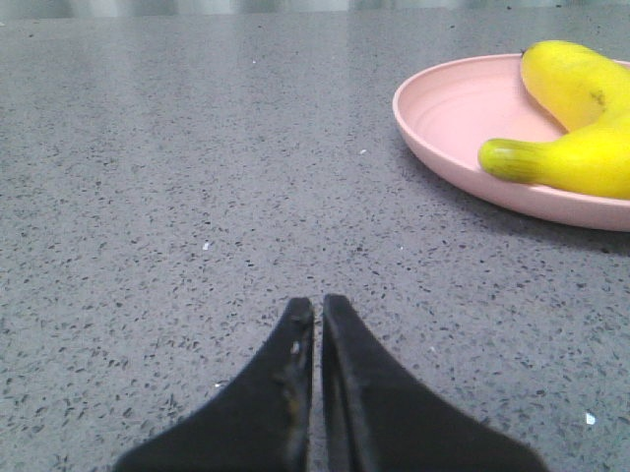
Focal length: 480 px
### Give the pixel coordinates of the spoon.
Not in view

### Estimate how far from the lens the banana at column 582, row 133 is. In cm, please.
20.9

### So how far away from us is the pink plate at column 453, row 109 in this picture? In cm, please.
32.6

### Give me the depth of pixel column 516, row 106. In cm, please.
33.2

